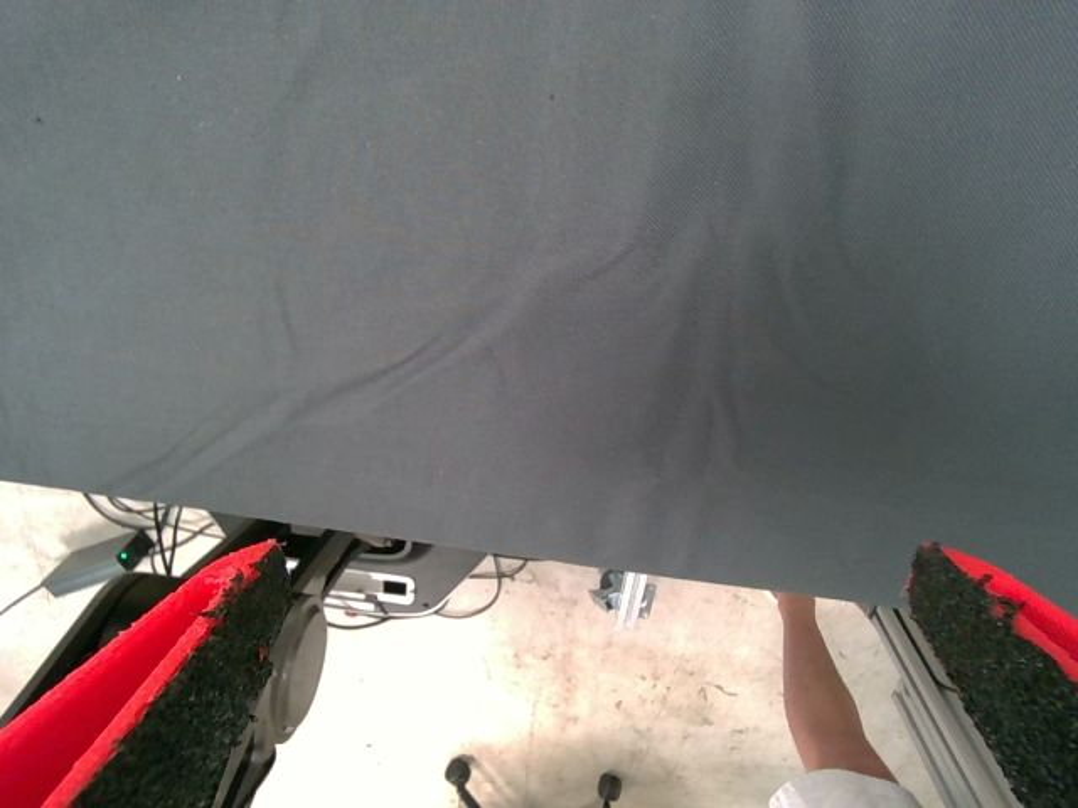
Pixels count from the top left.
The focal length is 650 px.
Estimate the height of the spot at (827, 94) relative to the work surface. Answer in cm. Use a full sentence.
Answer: The spot at (827, 94) is 0.0cm above the work surface.
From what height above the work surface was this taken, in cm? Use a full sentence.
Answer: The lens's height over the work surface is 21.3cm.
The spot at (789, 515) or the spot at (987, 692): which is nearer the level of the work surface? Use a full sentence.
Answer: The one that's lower is the spot at (789, 515).
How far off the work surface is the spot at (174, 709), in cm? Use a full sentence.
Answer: The spot at (174, 709) is 17.1cm above the work surface.
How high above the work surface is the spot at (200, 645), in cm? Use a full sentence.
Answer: Measured up from the work surface, the spot at (200, 645) is at 16.4cm.
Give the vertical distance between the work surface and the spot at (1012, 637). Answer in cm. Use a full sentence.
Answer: Relative to the work surface, the height of the spot at (1012, 637) is 15.7cm.
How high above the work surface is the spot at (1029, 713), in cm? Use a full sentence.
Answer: Relative to the work surface, the height of the spot at (1029, 713) is 16.3cm.
